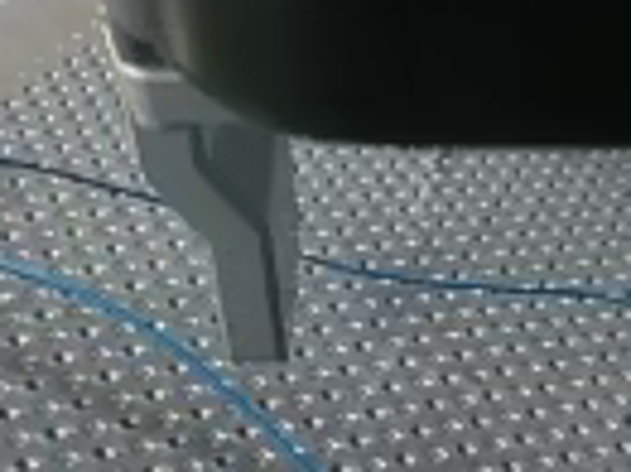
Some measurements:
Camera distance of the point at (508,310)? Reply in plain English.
Approximately 676 mm.
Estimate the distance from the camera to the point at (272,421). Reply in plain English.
The point at (272,421) sits about 578 mm away.
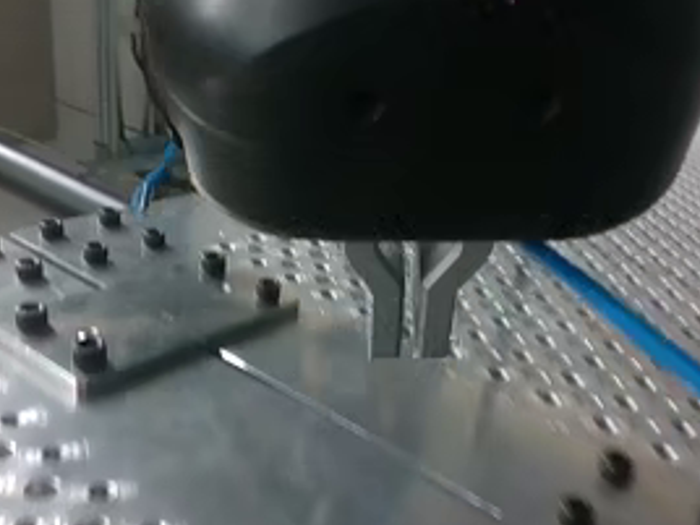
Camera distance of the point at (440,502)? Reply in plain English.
Approximately 212 mm.
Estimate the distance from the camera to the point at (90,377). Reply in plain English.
The point at (90,377) sits about 236 mm away.
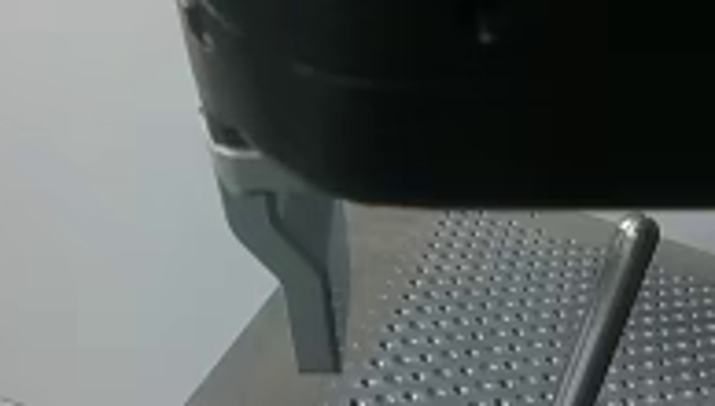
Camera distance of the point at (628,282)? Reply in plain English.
Approximately 285 mm.
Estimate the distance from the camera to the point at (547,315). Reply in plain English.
The point at (547,315) sits about 603 mm away.
